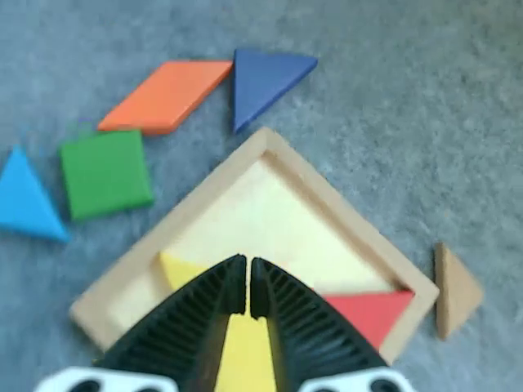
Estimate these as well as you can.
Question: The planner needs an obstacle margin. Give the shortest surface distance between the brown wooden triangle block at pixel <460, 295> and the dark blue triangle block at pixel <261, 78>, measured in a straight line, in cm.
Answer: 11.1

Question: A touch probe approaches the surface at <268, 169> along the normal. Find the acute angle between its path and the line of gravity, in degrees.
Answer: 31

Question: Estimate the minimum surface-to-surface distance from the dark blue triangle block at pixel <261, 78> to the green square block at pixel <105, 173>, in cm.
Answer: 4.4

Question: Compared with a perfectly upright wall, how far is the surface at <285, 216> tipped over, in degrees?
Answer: 88

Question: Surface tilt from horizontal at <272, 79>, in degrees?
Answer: 1

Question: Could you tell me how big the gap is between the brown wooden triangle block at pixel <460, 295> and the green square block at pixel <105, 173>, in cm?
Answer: 14.2

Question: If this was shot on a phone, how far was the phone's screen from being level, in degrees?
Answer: 18

